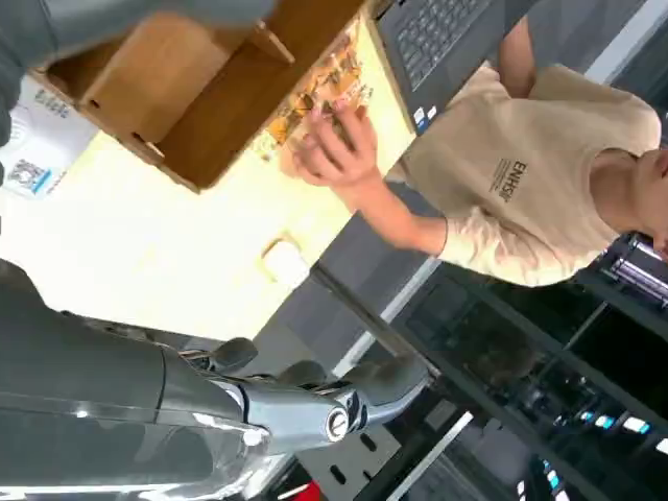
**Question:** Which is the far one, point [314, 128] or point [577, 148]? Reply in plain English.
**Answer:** Point [577, 148] is further away.

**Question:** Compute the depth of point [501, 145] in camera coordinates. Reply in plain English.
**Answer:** Depth: 32.3 inches.

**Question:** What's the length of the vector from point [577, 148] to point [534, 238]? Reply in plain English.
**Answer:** I get 6.3 inches.

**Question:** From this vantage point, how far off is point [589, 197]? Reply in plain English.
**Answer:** Its depth is about 29.4 inches.

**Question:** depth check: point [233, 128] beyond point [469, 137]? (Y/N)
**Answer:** N.

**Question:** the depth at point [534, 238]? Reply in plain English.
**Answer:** Roughly 31.6 inches.

